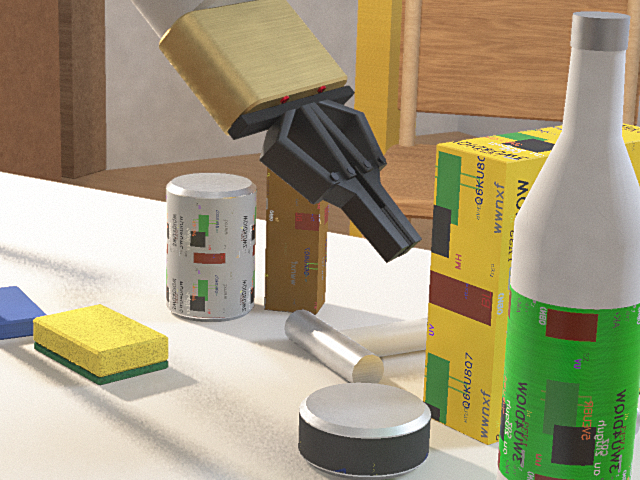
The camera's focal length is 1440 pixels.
* **nearest to cam (the sponge at pixel [101, 344]|the bottle):** The bottle.
* **longest extent of the can at pixel [210, 246]:** 124 mm.
* **true width of the can at pixel [210, 246]:** 73 mm.
